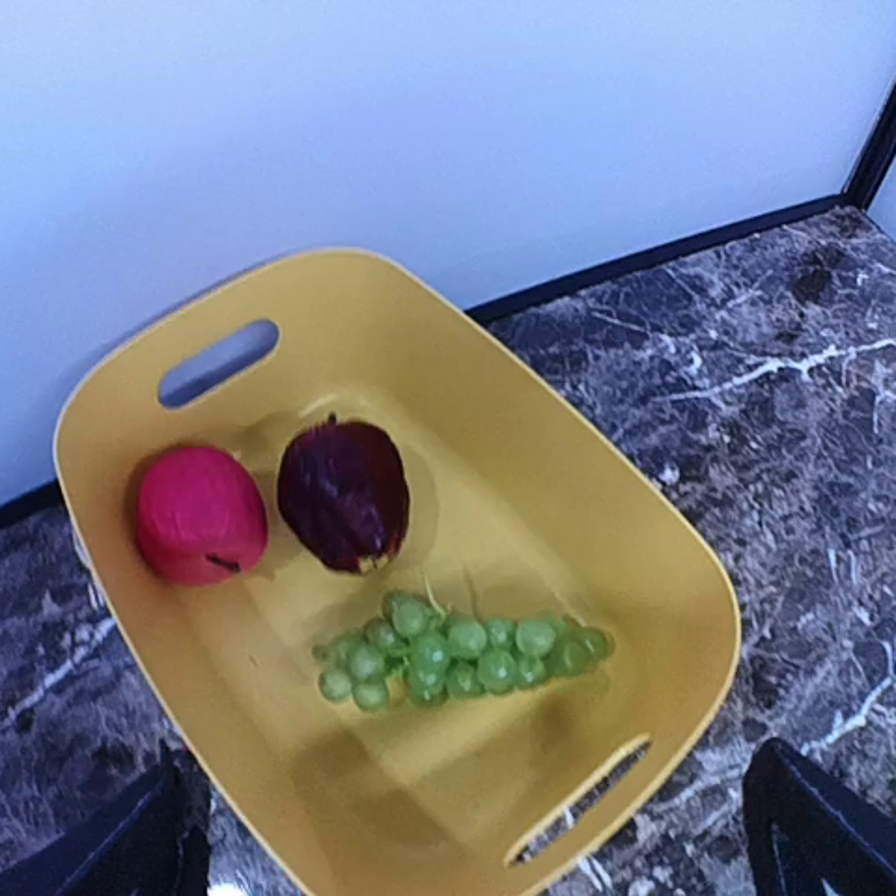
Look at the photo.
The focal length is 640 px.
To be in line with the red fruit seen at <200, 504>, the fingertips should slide 139 millimeters left.
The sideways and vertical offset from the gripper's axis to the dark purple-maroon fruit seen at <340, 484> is 65 millimeters left and 56 millimeters down.
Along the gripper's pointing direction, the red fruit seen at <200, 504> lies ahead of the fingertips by 208 millimeters.
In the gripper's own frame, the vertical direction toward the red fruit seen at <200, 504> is down.
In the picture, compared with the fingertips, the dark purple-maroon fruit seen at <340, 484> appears higher.
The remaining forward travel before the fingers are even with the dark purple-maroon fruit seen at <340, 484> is 218 millimeters.
